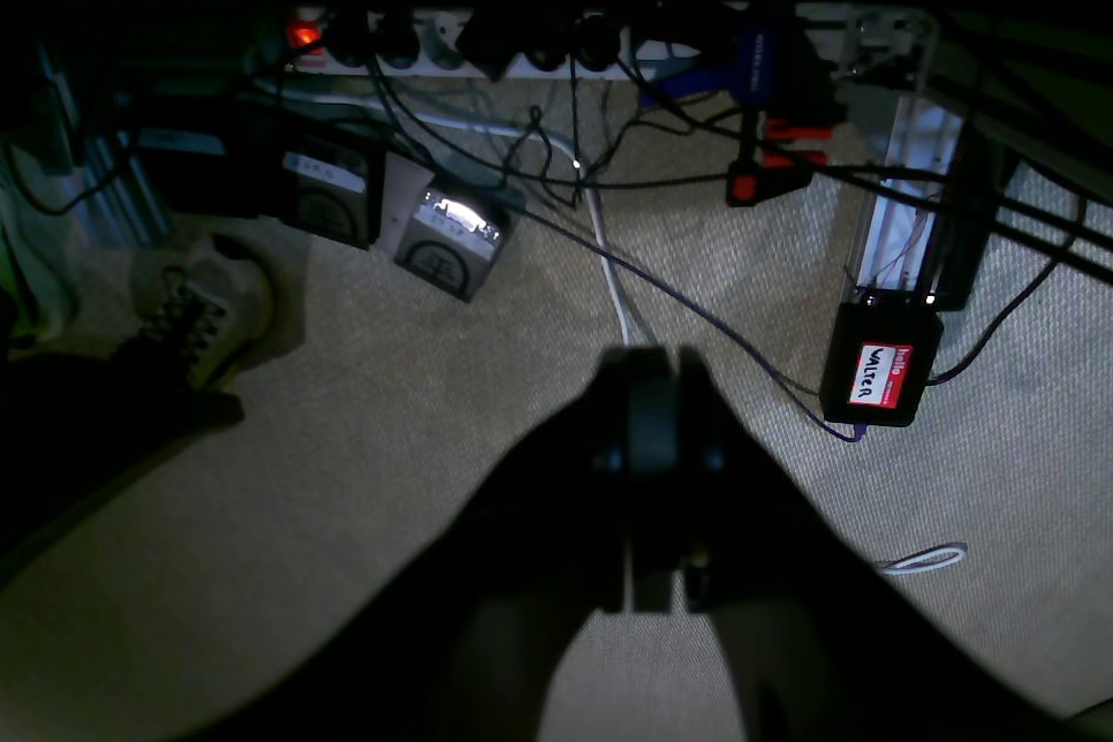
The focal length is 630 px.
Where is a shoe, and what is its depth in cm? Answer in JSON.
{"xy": [212, 317], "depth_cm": 73.3}
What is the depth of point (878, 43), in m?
0.47
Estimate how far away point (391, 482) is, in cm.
94.1
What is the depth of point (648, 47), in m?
0.47
